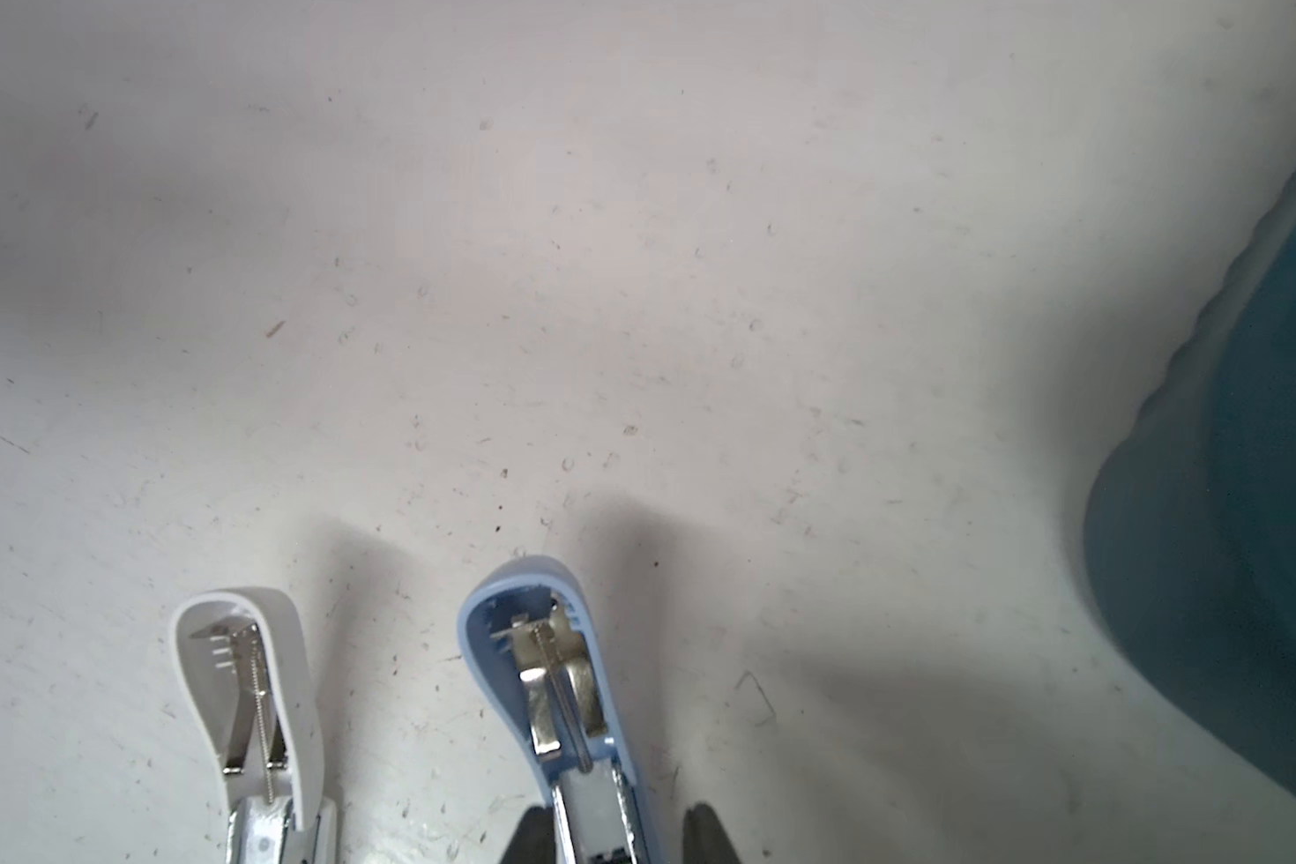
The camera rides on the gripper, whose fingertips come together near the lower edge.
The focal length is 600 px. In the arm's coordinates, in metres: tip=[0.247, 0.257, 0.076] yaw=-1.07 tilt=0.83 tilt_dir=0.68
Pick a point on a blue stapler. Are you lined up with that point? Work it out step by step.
Blue stapler: at (562, 700)
Spot straight below the gripper: (658, 791)
Offset right in the image: about -0.019 m
Offset up in the image: about 0.020 m
Image right, in the arm's axes = (cos(yaw), sin(yaw)) = (cos(-1.07), sin(-1.07)) = (0.480, -0.877)
Image up, in the arm's axes = (-sin(yaw), cos(yaw)) = (0.877, 0.480)
Move = offset right * image right + offset up * image up = -0.019 * (0.480, -0.877) + 0.020 * (0.877, 0.480) = (0.008, 0.026) m
Goal = tip + move = (0.247, 0.257) + (0.008, 0.026) = (0.255, 0.283) m
Length of the move = sqrt(0.008^2 + 0.026^2) = 0.027 m
Lined up (within 0.02 m)? 0.027 >= 0.02, so no
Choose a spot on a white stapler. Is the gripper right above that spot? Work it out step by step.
White stapler: at (260, 763)
Spot straight below the gripper: (658, 791)
Offset right in the image: about -0.100 m
Offset up in the image: about 0.007 m
Image right, in the arm's axes = (cos(yaw), sin(yaw)) = (cos(-1.07), sin(-1.07)) = (0.480, -0.877)
Image up, in the arm's axes = (-sin(yaw), cos(yaw)) = (0.877, 0.480)
Move = offset right * image right + offset up * image up = -0.100 * (0.480, -0.877) + 0.007 * (0.877, 0.480) = (-0.042, 0.091) m
Goal = tip + move = (0.247, 0.257) + (-0.042, 0.091) = (0.205, 0.348) m
Length of the move = sqrt((-0.042)^2 + 0.091^2) = 0.100 m
Lined up (within 0.02 m)? 0.100 >= 0.02, so no
